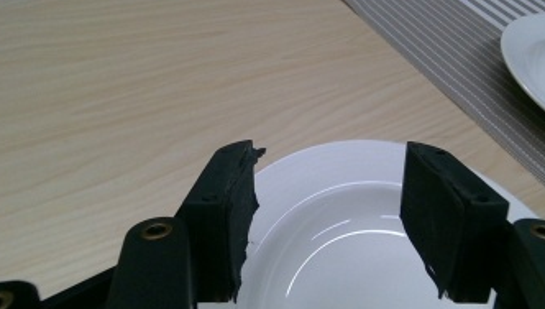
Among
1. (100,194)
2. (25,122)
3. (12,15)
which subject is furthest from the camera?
(12,15)

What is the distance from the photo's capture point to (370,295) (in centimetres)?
19.4

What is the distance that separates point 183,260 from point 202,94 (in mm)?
249

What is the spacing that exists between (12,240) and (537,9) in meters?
0.604

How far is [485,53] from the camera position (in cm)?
37.1

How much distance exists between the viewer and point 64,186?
0.778 feet

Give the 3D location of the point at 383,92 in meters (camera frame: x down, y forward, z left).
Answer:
(-0.057, 0.321, -0.103)

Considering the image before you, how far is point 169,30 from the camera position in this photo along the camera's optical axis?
35.0cm

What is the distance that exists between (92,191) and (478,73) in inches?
14.23

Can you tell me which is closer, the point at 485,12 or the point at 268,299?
the point at 268,299

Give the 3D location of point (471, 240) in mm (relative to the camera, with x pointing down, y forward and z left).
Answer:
(18, 70, -41)

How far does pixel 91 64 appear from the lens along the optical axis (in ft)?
1.017

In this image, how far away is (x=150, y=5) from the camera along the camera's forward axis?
0.374 m

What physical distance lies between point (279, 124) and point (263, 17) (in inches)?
6.05

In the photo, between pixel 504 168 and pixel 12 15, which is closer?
pixel 504 168

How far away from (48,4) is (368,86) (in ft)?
1.052

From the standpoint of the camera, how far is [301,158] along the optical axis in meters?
0.209

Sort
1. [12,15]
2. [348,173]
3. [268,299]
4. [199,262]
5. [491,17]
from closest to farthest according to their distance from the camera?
[199,262]
[268,299]
[348,173]
[12,15]
[491,17]

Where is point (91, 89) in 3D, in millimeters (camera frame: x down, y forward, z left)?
(-52, 293, 144)

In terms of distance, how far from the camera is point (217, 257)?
0.077 metres

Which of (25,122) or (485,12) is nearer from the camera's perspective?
(25,122)

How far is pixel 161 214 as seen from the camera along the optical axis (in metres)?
0.229

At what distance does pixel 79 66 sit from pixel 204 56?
0.337ft
